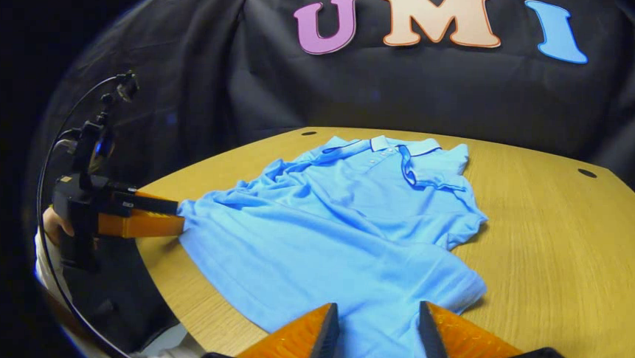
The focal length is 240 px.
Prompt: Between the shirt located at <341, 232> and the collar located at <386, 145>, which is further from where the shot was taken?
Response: the collar

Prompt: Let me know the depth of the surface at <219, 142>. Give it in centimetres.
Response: 97.5 cm

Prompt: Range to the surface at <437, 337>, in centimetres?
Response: 7.6 cm

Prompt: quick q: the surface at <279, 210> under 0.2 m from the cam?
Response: no

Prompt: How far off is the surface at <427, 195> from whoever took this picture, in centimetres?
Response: 29.0 cm

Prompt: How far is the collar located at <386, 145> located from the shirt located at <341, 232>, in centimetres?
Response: 35.5 cm

